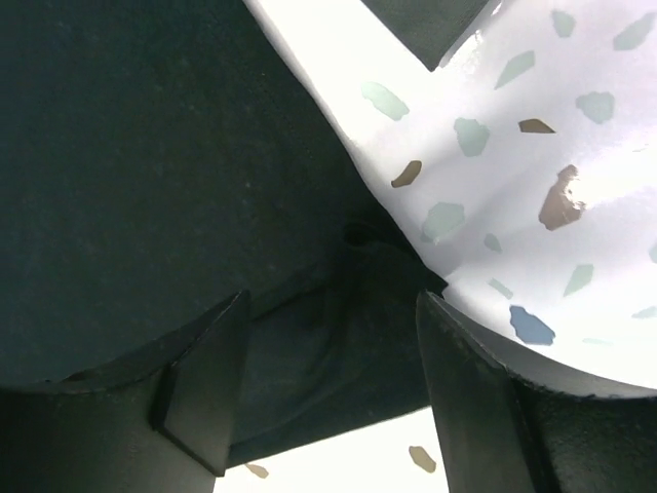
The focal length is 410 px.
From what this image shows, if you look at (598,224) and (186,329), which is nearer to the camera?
(186,329)

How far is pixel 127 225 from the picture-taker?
0.215 meters

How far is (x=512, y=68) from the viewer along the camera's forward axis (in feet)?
0.409

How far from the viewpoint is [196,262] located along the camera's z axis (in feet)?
0.685

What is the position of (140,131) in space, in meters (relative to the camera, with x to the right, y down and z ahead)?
(-0.090, -0.056, 0.184)

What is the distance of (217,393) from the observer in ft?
0.349

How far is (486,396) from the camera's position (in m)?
0.080

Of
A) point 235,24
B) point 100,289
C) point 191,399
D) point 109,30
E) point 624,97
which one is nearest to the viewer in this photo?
point 191,399

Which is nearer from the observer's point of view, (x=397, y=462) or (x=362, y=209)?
(x=362, y=209)

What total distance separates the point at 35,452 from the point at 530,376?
0.075m

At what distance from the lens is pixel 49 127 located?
0.204 m

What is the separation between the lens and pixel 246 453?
0.253 meters

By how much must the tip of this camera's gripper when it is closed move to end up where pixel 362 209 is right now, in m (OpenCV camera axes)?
(0.012, -0.035, 0.013)

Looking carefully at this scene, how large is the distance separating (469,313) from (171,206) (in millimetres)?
148

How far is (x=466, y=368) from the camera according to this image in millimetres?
92

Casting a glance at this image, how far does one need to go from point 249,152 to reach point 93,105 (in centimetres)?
8.4

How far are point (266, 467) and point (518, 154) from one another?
25.3 centimetres

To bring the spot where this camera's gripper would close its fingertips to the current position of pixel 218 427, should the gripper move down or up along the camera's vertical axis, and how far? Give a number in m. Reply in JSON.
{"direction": "down", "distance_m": 0.029}

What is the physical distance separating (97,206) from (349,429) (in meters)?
0.180

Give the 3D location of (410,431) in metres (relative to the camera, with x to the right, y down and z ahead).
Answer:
(0.038, 0.093, 0.209)

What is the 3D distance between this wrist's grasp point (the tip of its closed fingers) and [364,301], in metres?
0.031

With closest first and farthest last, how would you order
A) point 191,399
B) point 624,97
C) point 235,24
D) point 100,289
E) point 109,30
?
point 191,399 → point 624,97 → point 235,24 → point 109,30 → point 100,289

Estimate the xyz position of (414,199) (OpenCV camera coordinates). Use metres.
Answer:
(0.030, -0.020, 0.155)

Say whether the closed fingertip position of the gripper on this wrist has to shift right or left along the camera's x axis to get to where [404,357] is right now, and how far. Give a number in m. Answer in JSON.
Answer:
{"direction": "right", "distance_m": 0.032}

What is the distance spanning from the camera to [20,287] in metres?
0.285

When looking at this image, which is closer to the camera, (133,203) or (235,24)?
(235,24)

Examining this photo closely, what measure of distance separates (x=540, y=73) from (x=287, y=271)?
0.126m
